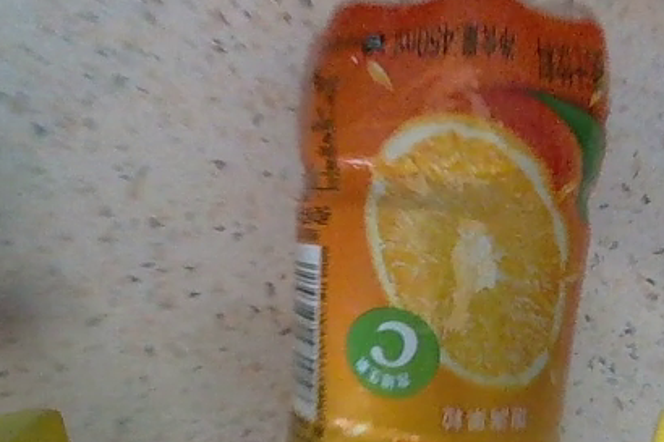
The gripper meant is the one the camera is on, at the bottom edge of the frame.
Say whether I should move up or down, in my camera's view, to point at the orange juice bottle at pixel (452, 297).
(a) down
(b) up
(b) up
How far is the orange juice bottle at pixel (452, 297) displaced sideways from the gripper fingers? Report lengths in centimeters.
1.6 centimeters to the right
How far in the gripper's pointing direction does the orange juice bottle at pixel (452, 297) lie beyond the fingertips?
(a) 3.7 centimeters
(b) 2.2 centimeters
(b) 2.2 centimeters
